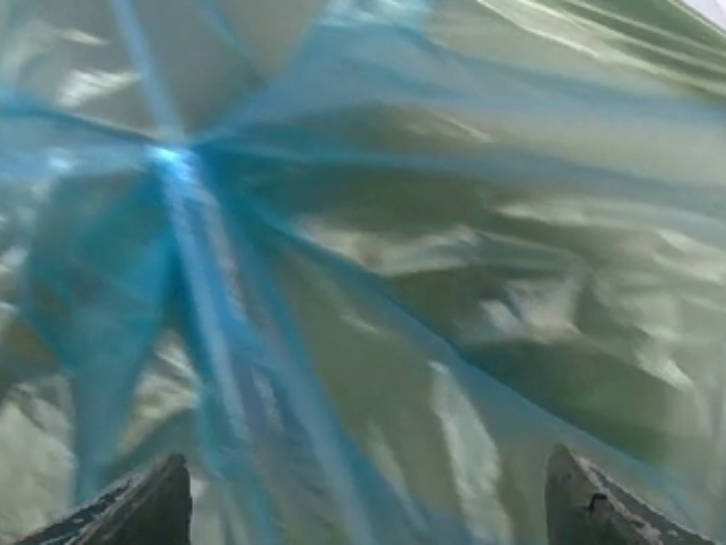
The side offset from the fingertips to the trash bin located at [273, 156] works out to 0.024 meters to the left.
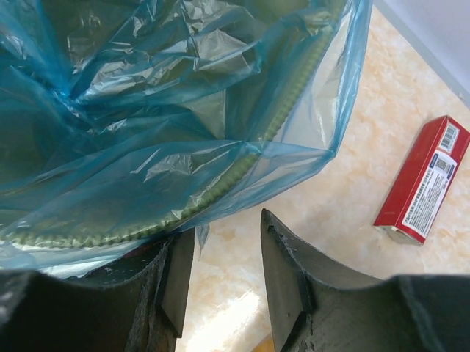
The side offset from the fingertips to the white label located at [420, 215] works out to 0.238 meters to the right.
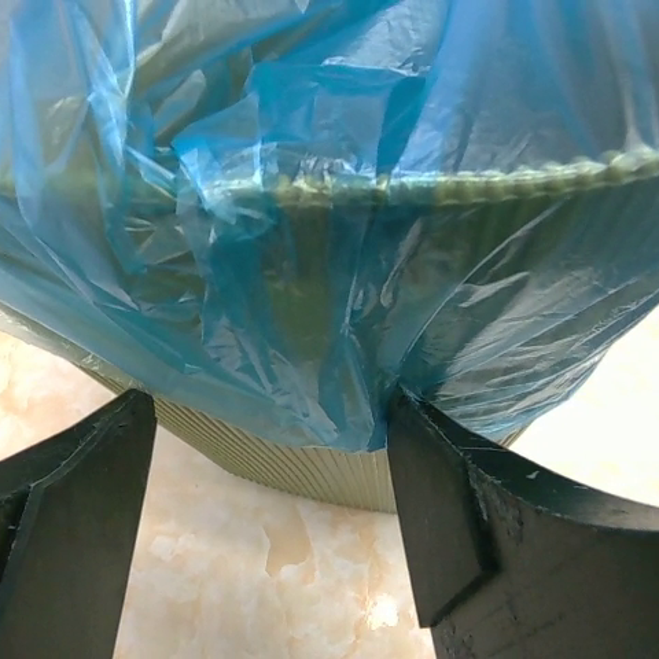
The side offset from the fingertips to the trash bag located at [276, 213] works out to 0.001 meters to the right.
